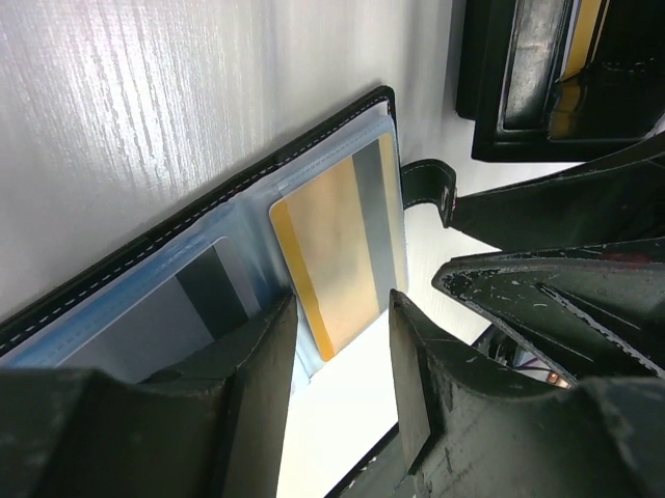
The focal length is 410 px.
- Say whether the spot at <314, 238> sits closer to the lens than the spot at <205, 352> does. Reply YES or NO.
- NO
- Compare the depth of the spot at <62, 267> and the spot at <373, 272>; which is closer to the camera? Reply in plain English.
- Going with the spot at <62, 267>.
- Distance of the spot at <486, 210> relative to the spot at <73, 193>? Report lengths in m. Reply in plain English.
- Approximately 0.147m.
- Say the depth of the spot at <73, 193>. Report lengths in m. Reply in plain English.
- 0.087m from the camera.
